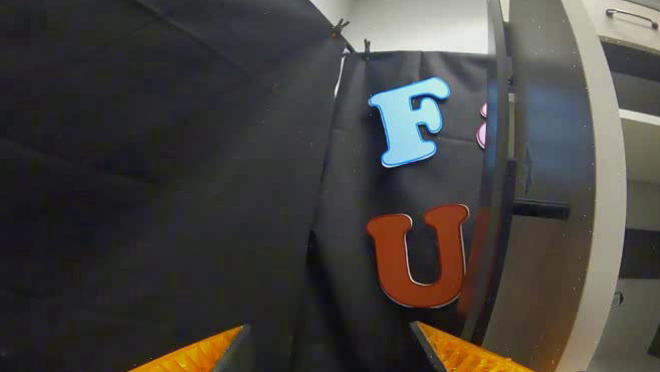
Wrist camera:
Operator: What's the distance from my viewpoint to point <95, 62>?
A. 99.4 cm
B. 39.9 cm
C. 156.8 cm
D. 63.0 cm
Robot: B
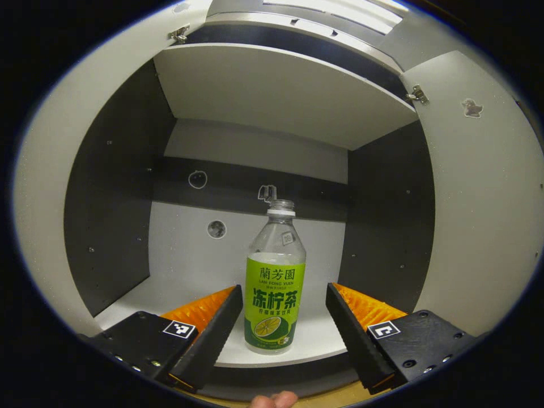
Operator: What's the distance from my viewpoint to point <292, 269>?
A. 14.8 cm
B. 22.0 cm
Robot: A
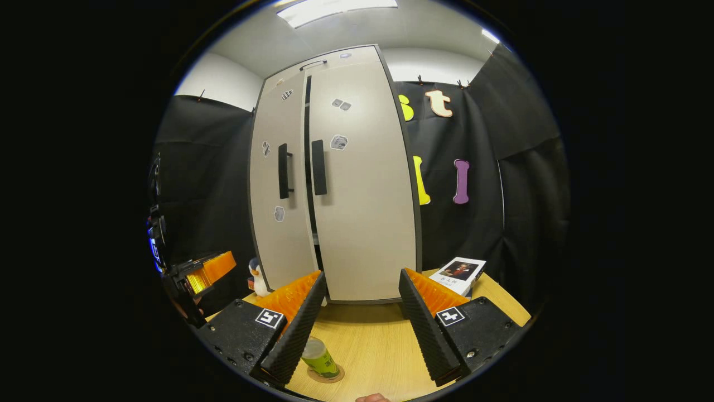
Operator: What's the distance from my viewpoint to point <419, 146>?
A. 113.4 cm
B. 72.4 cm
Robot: B
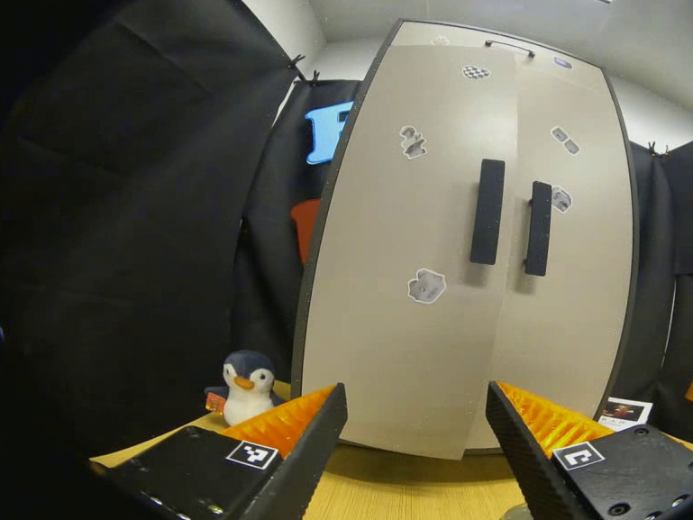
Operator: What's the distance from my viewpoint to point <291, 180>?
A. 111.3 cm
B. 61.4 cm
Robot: A
